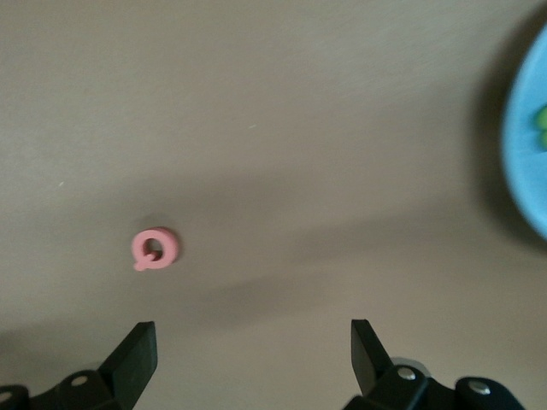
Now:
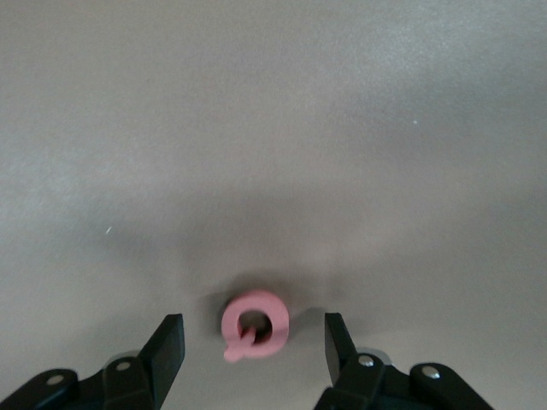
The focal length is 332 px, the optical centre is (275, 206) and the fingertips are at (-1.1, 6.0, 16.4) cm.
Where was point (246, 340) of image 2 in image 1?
[148, 257]
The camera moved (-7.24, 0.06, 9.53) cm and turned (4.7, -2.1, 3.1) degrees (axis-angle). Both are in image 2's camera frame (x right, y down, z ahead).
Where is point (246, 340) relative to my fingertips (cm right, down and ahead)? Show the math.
Match in image 1: (148, 257)
Lens distortion: small
With the camera's turn undone = (148, 257) rotated by (-4.7, 2.1, -3.1) degrees = (163, 291)
Parallax in x = 163 - 246 = -83 px
Pixels from centre = 163 - 275 = -112 px
Depth = (focal length * move right - pixels from centre * move ahead) / parallax = (332 * (-7.24) - (-112) * 9.53) / (-83) = (-2403.68 - (-1067.36)) / (-83) = -1336.32 / (-83) = 16.1 cm
Right of the camera = (x - centre x) * depth / focal length = (246 - 275) * 16.1 / 332 = -1.4 cm
Down from the camera = (y - centre y) * depth / focal length = (340 - 206) * 16.1 / 332 = 6.5 cm
From the fingertips = (right, down, depth) - fingertips = (-1.4, 6.5, 16.1) - (-1.1, 6.0, 16.4) = (-0.3, 0.5, -0.3) cm
Between the fingers? yes
